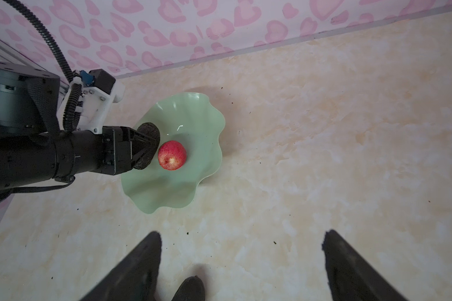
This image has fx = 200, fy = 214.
Query: Based on this photo, does the red apple appear left of the end effector? (yes/no)
Result: Yes
Query: Would the gripper's fingertips need to travel 57 cm or less in a straight line to reach the bowl near column 188, row 120? (yes/no)
Result: Yes
